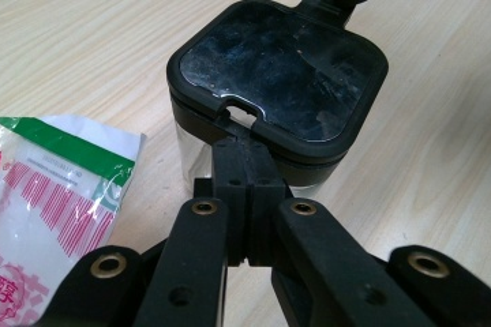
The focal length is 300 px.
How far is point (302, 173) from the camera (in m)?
0.092
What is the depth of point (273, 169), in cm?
8.5
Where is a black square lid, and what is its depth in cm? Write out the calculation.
Pixel: (277, 64)
Endpoints: (200, 32), (363, 118)
Span in pixels = sqrt((363 - 200)^2 + (118 - 32)^2) = 184 px
True span ≈ 7.2 cm
Distance from the camera = focal length * true span / span in pixels = 300 * 7.2 / 184 = 11.7 cm
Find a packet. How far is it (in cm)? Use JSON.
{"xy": [29, 175], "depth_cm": 12.7}
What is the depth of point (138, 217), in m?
0.174
